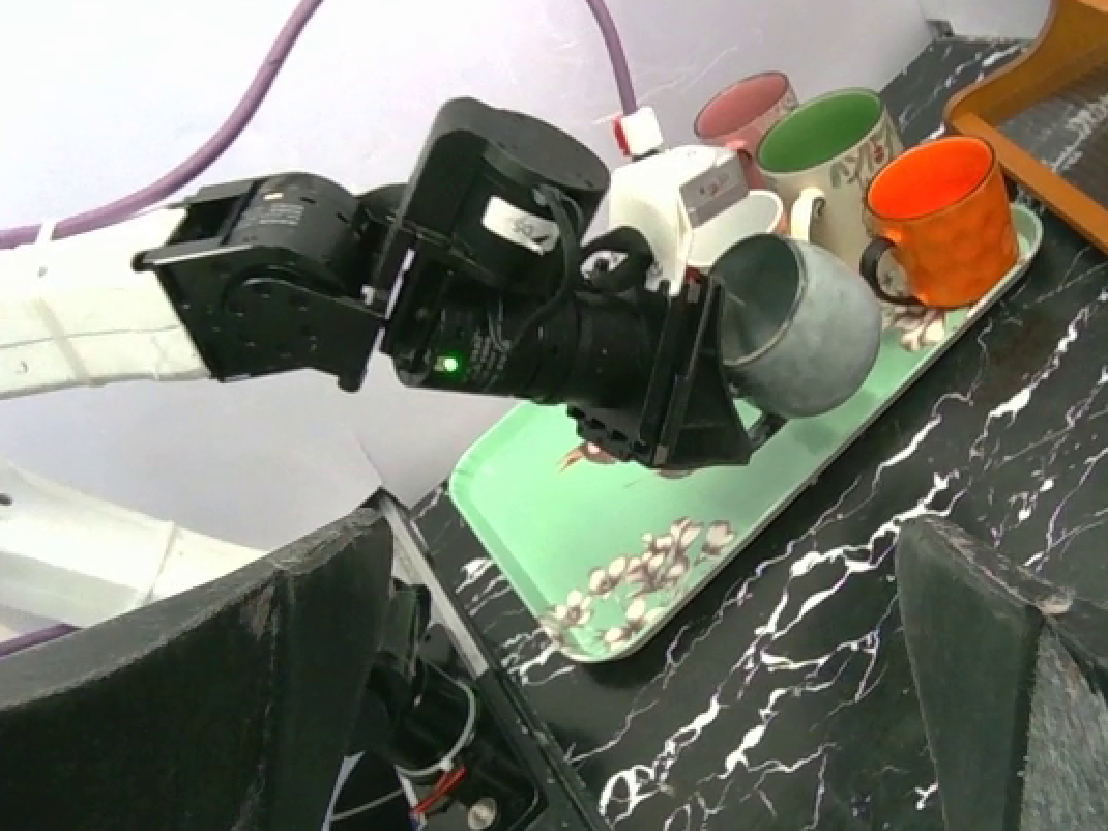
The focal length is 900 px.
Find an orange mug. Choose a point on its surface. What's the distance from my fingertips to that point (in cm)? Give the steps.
Where the fingertips would meet: at (639, 532), depth ≈ 14.9 cm
Orange mug: at (939, 193), depth ≈ 59.8 cm
Forward = object depth − fingertip depth = 59.8 − 14.9 = 44.9 cm
Right of the fingertips ≈ 17.6 cm
Down from the fingertips ≈ -17.2 cm
Total distance = √(forward² + right² + down²) = √(44.9² + 17.6² + (-17.2)²) = 51.2 cm
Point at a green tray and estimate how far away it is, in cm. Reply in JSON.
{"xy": [609, 535], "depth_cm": 64.4}
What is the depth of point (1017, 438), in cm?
53.4
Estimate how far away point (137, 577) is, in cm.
43.8
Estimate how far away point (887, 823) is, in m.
0.423
